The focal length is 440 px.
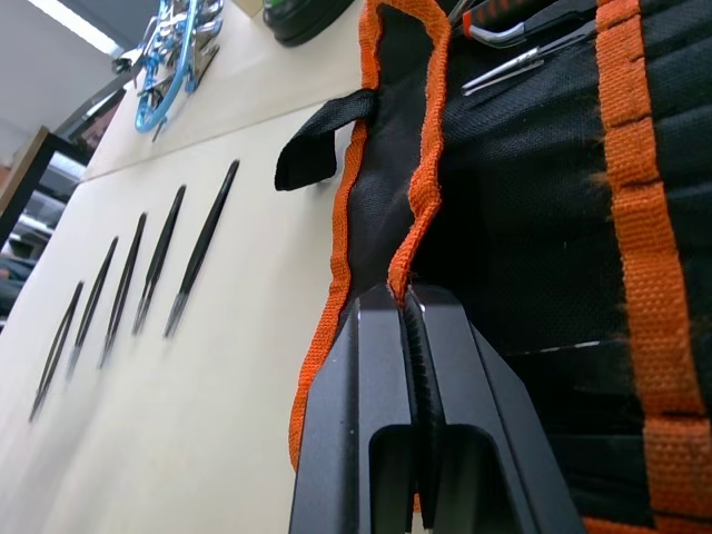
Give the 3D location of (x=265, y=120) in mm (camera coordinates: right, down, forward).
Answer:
(-56, -90, 273)

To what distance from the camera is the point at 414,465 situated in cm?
6.1

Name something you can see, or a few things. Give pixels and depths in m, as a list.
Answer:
- tool roll [523, 223]: 0.102 m
- tweezers [201, 245]: 0.254 m

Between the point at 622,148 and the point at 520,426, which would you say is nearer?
the point at 520,426

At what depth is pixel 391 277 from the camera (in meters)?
0.106

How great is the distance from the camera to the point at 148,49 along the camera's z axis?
46.8 centimetres

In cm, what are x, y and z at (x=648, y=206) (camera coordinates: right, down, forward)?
(5.6, -1.1, 8.2)

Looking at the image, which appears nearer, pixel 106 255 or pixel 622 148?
pixel 622 148

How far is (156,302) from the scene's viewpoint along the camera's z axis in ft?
0.890

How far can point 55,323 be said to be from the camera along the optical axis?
0.399 metres

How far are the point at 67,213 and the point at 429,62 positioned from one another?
1.904 feet

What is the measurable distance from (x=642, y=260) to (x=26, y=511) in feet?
1.173

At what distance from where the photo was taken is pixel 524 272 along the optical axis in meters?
0.100

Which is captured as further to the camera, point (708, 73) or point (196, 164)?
point (196, 164)

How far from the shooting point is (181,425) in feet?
0.649

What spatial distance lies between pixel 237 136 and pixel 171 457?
200 mm

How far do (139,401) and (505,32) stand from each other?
9.50 inches

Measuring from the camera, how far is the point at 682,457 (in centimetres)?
6.9
